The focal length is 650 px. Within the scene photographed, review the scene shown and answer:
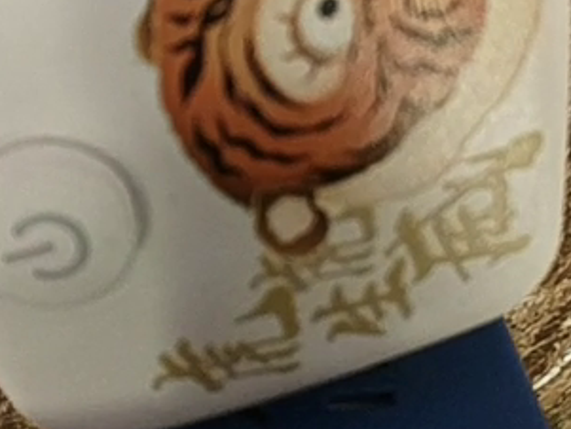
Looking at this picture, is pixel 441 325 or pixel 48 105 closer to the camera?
pixel 48 105

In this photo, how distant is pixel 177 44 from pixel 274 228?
1.6cm

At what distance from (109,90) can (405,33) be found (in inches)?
0.78

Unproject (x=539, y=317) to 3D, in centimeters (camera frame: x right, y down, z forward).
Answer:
(8.6, 3.7, 21.0)

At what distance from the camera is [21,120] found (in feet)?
0.128

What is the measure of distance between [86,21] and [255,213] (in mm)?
18

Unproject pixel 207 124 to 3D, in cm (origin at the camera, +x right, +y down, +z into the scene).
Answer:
(-0.5, -0.6, 4.2)

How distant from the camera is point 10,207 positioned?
0.138 feet

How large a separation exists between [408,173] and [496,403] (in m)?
0.036

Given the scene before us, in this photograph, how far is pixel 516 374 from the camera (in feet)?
0.241

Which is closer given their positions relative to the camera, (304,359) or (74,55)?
(74,55)

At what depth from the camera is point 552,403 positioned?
0.247 meters

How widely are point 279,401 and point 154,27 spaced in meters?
0.049

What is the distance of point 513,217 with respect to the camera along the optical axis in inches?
2.15

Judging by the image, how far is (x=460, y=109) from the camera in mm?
47

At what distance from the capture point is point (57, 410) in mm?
55

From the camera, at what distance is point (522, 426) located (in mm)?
67

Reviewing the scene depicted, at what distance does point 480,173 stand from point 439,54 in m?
0.012

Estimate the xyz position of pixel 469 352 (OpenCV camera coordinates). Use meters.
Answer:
(0.022, 0.017, 0.077)

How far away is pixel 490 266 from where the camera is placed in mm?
57
